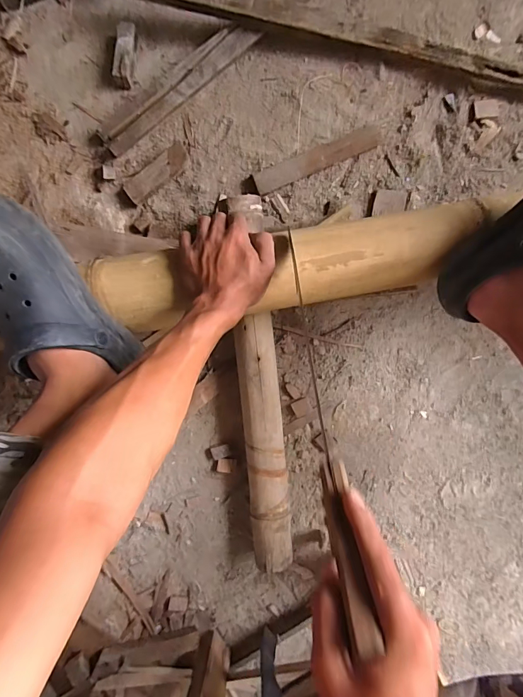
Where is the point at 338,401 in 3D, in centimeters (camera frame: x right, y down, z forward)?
(12.8, 8.8, 63.0)

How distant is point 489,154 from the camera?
612 millimetres

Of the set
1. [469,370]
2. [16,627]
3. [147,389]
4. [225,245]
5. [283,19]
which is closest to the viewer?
[16,627]

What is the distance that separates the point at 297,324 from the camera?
627 mm

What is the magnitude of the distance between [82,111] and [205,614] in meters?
0.83

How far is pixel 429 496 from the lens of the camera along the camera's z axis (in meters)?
0.65

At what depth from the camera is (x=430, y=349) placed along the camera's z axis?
0.64 metres

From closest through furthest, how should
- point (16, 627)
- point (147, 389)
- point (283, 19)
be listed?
point (16, 627)
point (147, 389)
point (283, 19)

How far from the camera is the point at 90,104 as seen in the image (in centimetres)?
56.5

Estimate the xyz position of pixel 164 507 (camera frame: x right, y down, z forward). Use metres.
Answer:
(-0.160, 0.264, 0.632)

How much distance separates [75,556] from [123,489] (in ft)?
0.17

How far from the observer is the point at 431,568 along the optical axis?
0.66 meters

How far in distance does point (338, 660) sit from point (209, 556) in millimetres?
470

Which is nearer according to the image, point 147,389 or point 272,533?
point 147,389

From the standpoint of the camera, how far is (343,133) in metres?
0.59

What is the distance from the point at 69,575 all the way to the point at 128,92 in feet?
2.04

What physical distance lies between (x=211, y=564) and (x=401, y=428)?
1.289 ft

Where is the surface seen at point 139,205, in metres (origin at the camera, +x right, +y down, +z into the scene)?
(-0.187, -0.220, 0.585)

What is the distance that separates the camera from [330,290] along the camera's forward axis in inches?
18.83

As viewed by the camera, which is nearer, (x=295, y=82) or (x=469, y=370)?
(x=295, y=82)

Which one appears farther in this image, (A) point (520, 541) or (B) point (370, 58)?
(A) point (520, 541)

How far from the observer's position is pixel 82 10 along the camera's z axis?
567 millimetres

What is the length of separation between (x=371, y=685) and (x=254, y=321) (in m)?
0.42
